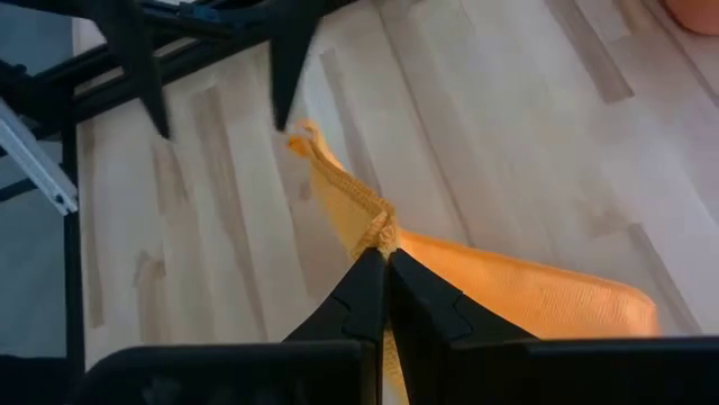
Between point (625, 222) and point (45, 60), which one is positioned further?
point (45, 60)

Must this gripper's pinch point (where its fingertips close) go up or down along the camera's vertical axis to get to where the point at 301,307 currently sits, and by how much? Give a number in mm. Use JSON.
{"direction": "down", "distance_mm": 72}

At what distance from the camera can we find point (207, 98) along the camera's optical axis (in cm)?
39.6

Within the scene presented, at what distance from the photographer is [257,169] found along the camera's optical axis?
0.358 metres

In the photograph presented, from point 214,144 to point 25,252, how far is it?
0.247 meters

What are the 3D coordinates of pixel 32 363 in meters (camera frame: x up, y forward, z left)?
(-0.159, 0.354, 0.317)

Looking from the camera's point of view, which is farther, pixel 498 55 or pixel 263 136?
pixel 263 136

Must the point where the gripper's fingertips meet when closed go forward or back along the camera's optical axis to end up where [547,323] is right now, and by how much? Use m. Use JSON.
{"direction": "forward", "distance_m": 0.142}

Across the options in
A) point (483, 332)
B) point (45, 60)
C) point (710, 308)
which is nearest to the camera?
point (483, 332)

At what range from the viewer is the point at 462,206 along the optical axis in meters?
0.303

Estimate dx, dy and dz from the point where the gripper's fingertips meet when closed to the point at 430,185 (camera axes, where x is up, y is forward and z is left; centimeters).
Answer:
(3.2, 20.4, -5.2)

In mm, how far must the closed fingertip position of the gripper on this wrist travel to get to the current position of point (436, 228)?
201

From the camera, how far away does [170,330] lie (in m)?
0.334

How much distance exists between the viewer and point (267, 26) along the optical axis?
0.381 metres

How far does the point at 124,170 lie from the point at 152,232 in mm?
86

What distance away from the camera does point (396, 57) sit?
354 millimetres

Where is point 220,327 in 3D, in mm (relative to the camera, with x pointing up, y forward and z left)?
(-112, 324, 121)

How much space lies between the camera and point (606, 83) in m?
0.301

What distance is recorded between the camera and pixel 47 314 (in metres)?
0.369

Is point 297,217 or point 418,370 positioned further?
point 297,217

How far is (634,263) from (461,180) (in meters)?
0.138

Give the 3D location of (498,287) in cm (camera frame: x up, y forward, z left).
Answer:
(-6.3, 26.7, -10.3)

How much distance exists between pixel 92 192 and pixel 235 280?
0.208m

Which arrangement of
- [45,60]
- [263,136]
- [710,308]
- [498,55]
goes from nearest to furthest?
1. [710,308]
2. [498,55]
3. [263,136]
4. [45,60]

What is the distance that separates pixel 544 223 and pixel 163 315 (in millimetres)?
344

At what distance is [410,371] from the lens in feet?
0.270

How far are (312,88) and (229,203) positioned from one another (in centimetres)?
14.0
